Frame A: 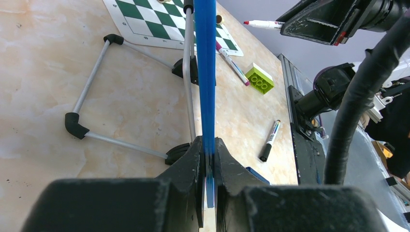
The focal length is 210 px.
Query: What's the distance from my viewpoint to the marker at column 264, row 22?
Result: Around 26.2 centimeters.
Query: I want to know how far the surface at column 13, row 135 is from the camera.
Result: Its depth is about 15.5 centimeters.
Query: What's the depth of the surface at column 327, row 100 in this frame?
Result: That's 48.5 centimeters.
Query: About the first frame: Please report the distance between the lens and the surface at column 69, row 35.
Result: 23.4 centimeters, roughly.
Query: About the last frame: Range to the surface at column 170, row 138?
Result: It's roughly 24.7 centimeters from the lens.
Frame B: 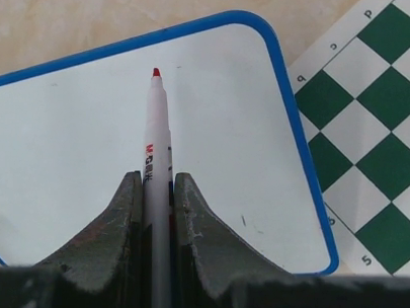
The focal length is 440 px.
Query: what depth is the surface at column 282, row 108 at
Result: Around 23.3 centimeters.
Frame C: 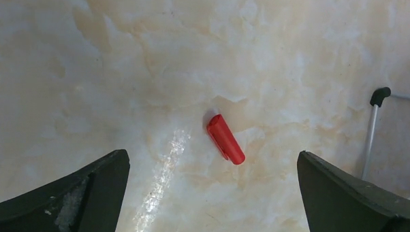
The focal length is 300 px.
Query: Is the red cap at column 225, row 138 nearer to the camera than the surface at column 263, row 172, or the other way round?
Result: The red cap at column 225, row 138 is closest.
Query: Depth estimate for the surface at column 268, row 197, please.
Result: Around 25.3 centimeters.
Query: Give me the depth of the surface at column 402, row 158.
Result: It's about 34.5 centimeters away.
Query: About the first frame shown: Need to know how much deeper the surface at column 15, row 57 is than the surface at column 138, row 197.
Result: About 15.3 centimeters further away.
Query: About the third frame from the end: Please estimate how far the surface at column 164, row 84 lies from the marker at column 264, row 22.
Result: roughly 15.3 centimeters
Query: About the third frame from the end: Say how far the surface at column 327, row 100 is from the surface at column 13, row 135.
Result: Straight line: 54.0 centimeters.
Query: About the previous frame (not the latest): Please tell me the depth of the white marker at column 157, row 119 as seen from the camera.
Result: It's 15.7 centimeters away.
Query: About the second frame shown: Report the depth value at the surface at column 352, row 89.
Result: I'd estimate 35.6 centimeters.
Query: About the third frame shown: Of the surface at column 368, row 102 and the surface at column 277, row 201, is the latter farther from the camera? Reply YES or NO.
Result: NO.
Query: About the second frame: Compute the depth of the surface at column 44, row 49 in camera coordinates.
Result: About 47.9 centimeters from the camera.
